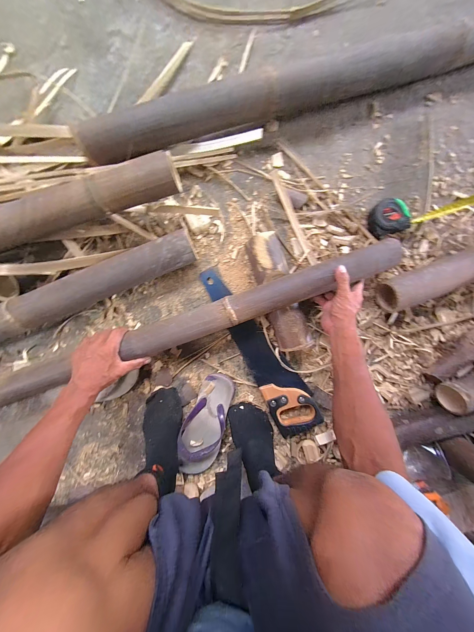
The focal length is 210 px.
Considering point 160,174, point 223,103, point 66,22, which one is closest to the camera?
point 160,174

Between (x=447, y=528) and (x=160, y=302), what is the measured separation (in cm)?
58.0

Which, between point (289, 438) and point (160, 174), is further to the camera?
point (289, 438)

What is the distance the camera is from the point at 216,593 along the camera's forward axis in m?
0.247

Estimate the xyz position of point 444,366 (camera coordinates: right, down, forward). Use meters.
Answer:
(0.508, 0.124, 0.524)

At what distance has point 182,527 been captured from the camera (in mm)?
273

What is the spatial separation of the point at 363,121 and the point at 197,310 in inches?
24.01

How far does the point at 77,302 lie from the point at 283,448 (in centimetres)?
59.4

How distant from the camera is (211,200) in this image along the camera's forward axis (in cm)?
53.6

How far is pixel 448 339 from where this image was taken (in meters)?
0.542

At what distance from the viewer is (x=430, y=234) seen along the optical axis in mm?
535

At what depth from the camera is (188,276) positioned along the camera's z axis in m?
0.545

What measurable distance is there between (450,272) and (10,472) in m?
0.856

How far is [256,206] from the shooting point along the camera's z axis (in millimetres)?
532

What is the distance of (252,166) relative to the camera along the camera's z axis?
0.531 meters

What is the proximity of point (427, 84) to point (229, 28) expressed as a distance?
49.3cm

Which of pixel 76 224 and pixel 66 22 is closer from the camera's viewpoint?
pixel 76 224

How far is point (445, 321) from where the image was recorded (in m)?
0.548

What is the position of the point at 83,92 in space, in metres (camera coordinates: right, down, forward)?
(-0.371, -0.543, 0.521)

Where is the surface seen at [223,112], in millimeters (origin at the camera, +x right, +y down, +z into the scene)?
(-28, -422, 446)

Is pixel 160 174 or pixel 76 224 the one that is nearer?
pixel 160 174

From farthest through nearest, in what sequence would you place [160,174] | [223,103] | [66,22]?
[66,22]
[223,103]
[160,174]

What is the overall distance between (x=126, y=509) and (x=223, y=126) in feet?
2.221
